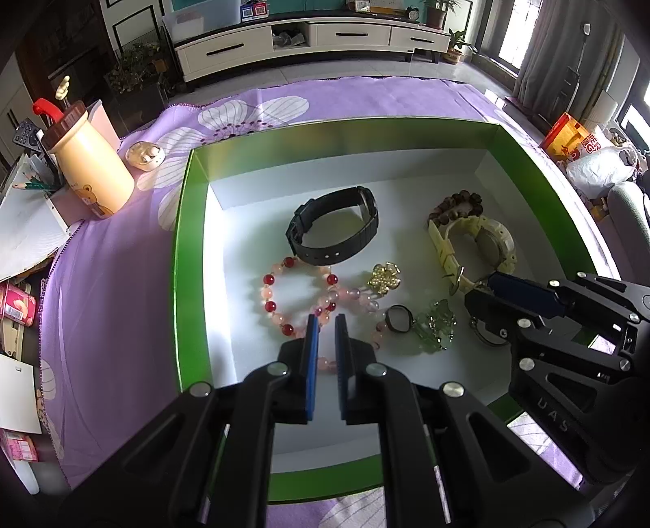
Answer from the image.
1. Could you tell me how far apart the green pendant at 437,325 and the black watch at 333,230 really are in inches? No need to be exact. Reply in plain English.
That's roughly 4 inches.
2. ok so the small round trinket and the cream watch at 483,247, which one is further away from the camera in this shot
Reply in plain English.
The small round trinket sits farther back.
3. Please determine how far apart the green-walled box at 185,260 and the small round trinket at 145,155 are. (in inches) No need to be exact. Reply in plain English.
They're about 9 inches apart.
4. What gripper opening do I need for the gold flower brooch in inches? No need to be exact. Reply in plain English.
I'd say 1 inch.
